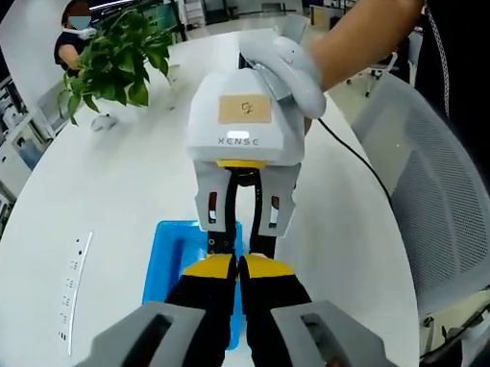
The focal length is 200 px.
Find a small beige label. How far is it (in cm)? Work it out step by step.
Position in the image: (237, 109)
Edge pixels: (219, 109), (270, 108)
Span in the image = √((270 − 219)² + (109 − 108)²) = 51 px
Actual span ≈ 2.5 cm
Distance = focal length × actual span / span in the image = 200 × 2.5 / 51 = 9.8 cm
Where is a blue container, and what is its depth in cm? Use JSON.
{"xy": [180, 241], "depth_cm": 29.7}
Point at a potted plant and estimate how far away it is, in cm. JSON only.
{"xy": [113, 44], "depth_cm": 42.1}
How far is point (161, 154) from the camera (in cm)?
46.0
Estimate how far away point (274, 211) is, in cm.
16.1
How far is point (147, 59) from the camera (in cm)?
50.4
